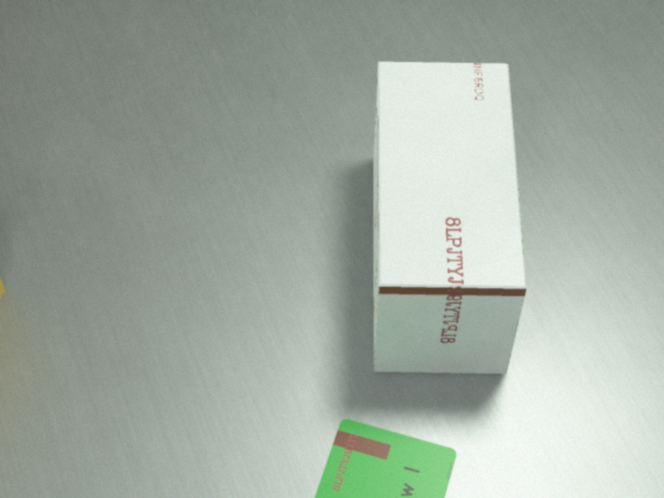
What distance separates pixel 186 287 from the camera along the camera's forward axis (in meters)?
0.618

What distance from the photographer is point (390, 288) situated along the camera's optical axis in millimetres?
533

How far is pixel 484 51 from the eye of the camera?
707 millimetres

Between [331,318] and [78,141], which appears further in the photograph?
[78,141]

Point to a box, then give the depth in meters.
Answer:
(446, 219), 0.551 meters

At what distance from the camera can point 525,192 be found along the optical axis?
65.2cm

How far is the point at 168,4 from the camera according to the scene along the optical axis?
2.386 ft

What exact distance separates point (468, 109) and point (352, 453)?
0.540 ft

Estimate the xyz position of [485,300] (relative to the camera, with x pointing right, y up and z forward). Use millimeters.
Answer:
(65, -22, 540)

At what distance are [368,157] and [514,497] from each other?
19.9 cm

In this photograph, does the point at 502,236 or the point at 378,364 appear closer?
the point at 502,236

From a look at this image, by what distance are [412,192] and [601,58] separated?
0.201 meters

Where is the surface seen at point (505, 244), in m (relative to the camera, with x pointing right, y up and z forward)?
(0.074, 0.002, 0.543)

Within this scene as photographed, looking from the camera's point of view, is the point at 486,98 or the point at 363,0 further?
the point at 363,0

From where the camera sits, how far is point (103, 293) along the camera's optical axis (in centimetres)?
61.6

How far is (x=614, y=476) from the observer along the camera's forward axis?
562mm

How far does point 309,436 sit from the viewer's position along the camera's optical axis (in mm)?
573

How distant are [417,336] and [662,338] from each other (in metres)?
0.124
